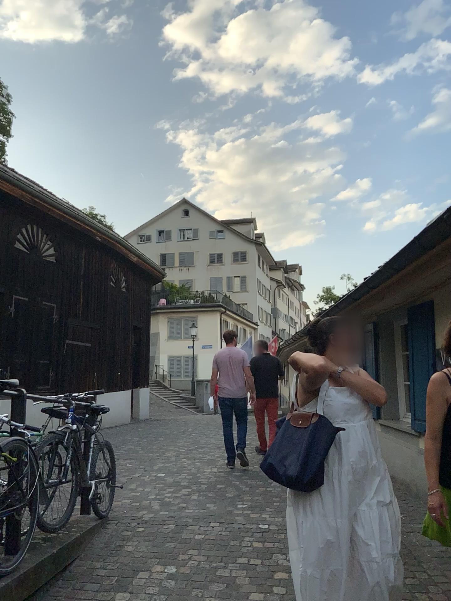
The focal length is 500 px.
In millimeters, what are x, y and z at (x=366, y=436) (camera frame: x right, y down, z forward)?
(665, 656, 2387)

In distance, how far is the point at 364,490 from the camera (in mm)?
2334

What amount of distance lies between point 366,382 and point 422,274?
2502 millimetres

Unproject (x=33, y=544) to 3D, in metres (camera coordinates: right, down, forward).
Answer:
(-1.22, 1.55, 3.16)

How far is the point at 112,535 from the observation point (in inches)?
159

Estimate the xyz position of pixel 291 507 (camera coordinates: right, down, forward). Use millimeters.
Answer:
(300, 965, 2324)

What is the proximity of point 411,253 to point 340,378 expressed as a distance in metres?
2.21

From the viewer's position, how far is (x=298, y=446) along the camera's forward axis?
7.53 ft

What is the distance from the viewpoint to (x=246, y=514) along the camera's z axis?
14.9 ft

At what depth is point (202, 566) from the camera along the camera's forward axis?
11.5ft

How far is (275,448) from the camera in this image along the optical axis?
7.90ft

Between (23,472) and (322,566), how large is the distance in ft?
5.91

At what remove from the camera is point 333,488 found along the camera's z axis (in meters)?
2.27

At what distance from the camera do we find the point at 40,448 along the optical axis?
11.0 feet

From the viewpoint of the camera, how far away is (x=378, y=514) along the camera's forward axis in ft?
7.55
